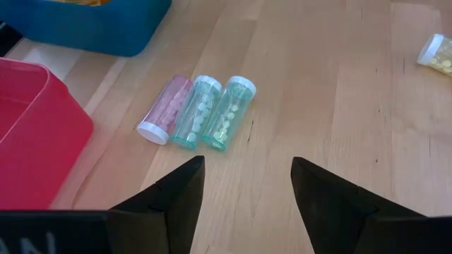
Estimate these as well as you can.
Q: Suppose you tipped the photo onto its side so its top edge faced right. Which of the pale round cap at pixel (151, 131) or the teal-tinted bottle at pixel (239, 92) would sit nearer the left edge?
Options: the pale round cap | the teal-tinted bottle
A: the pale round cap
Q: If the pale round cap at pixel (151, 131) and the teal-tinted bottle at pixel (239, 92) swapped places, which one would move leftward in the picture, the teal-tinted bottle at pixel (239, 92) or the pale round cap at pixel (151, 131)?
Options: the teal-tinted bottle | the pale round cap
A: the teal-tinted bottle
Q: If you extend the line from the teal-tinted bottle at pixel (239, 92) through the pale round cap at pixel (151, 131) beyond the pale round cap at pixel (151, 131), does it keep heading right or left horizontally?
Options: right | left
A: left
